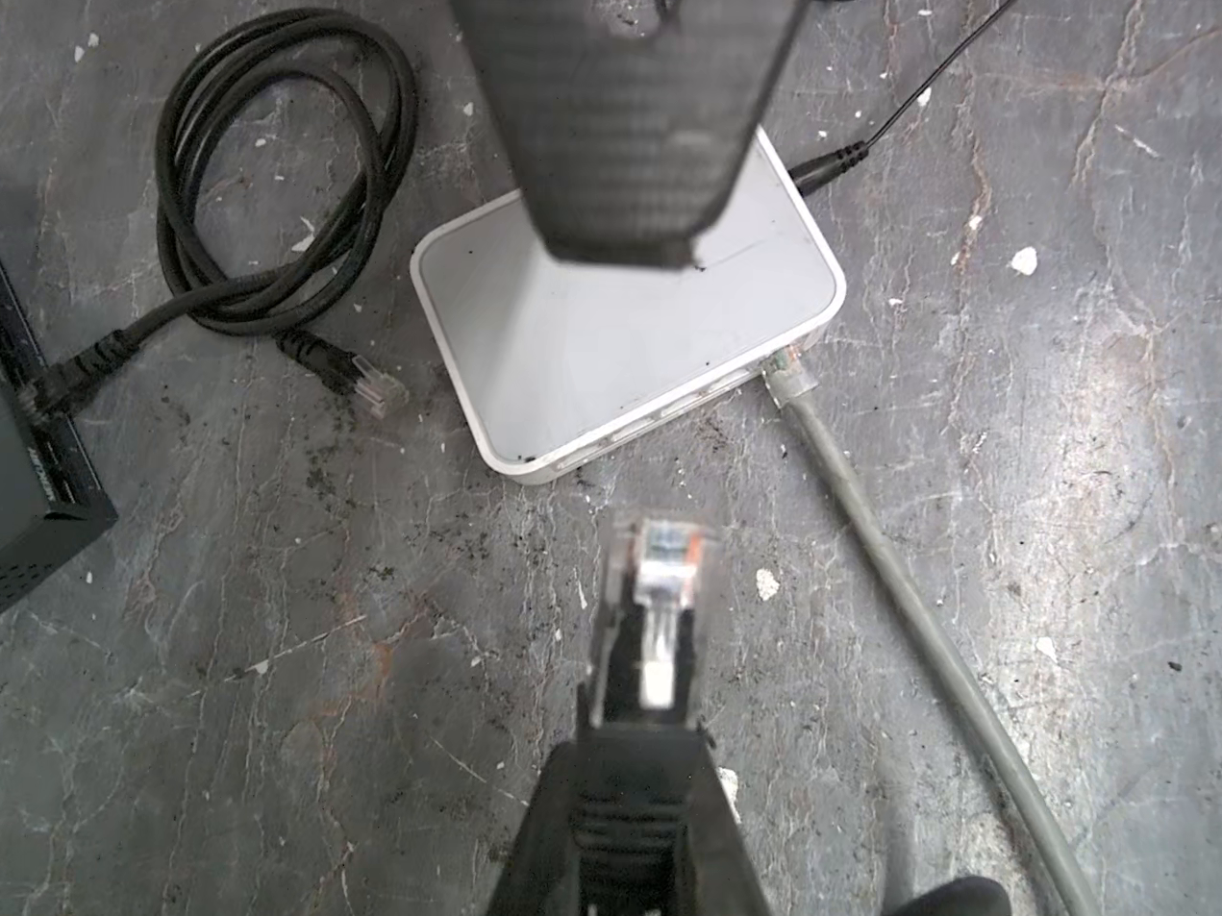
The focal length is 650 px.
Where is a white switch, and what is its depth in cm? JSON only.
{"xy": [607, 369], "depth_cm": 16.7}
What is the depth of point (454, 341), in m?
0.171
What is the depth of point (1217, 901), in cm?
15.3
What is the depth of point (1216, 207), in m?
0.178
